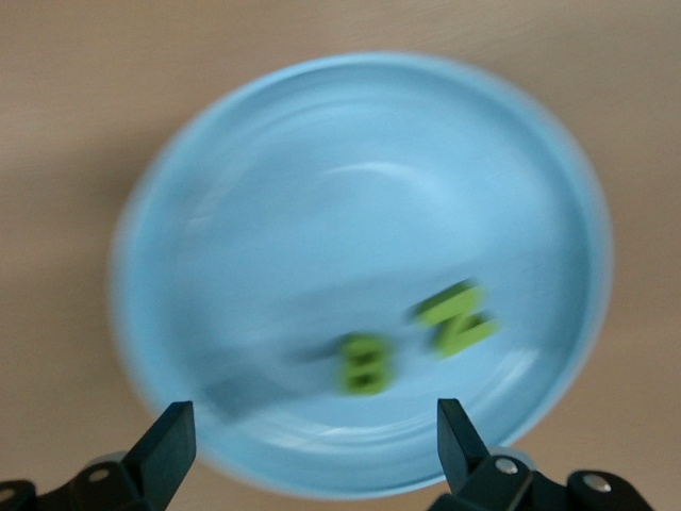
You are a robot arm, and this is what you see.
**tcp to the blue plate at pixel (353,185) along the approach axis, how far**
1.6 cm

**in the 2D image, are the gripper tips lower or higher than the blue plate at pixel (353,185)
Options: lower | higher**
lower

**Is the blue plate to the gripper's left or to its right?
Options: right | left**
right

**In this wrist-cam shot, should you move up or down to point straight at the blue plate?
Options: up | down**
up

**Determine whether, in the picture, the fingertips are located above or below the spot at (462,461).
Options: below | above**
above

